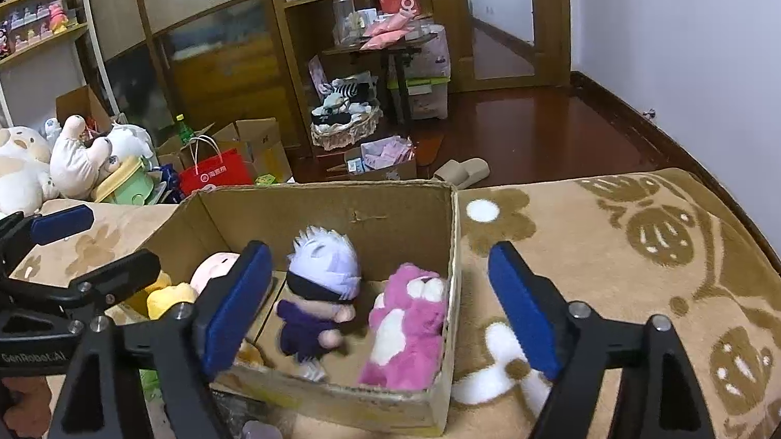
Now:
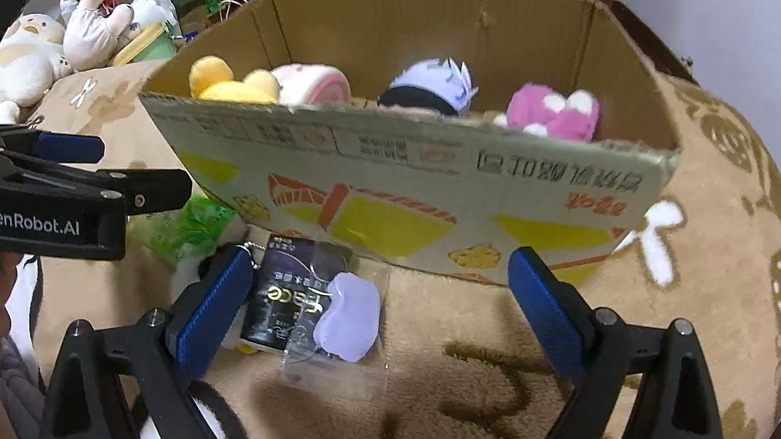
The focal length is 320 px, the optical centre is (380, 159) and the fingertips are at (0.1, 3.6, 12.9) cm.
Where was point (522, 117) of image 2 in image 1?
[391, 302]
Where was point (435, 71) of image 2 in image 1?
[318, 260]
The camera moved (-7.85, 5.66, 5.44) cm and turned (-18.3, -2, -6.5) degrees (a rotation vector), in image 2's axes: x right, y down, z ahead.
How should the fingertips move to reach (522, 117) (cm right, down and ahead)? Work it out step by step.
In image 1: (391, 302)
Lens distortion: too large to triangulate
Depth: about 18.1 cm
Right of the camera: about 8.7 cm
Down from the camera: about -2.6 cm
From the fingertips = (right, down, depth) - fingertips = (8.7, -2.6, 18.1) - (0.1, 3.6, 12.9) = (8.6, -6.2, 5.2) cm
Is that point where the fingertips would close? no
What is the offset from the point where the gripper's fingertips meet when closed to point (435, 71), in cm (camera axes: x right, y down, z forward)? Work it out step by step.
In image 1: (318, 260)
Lens distortion: small
Corrected for the turn = (318, 260) rotated by (18.3, 2, 6.5) degrees = (327, 148)
Disparity in x = 327 - 435 = -108 px
Pixels from centre = 327 - 380 = -53 px
Depth = (focal length * move right - pixels from centre * move ahead) / disparity = (320 * (-7.85) - (-53) * 5.44) / (-108) = (-2512 - (-288.32)) / (-108) = -2223.68 / (-108) = 20.6 cm
Right of the camera: about 3.7 cm
Down from the camera: about -5.9 cm
From the fingertips = (right, down, depth) - fingertips = (3.7, -5.9, 20.6) - (0.1, 3.6, 12.9) = (3.6, -9.5, 7.7) cm
Is that point where the fingertips would close? no
